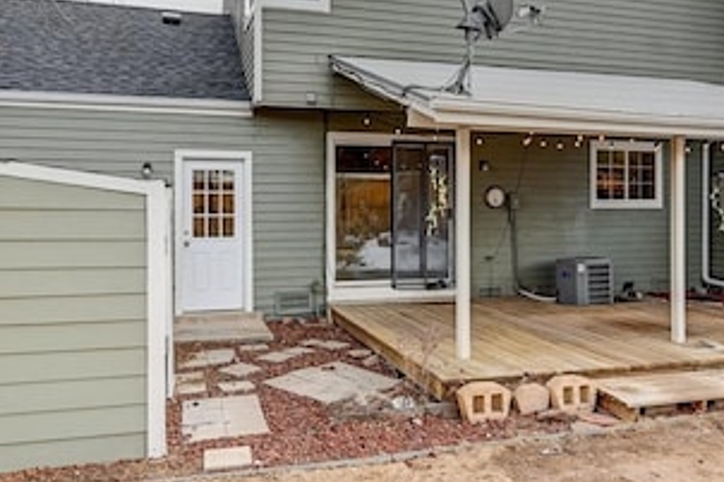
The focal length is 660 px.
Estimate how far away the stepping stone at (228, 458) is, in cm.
402.0
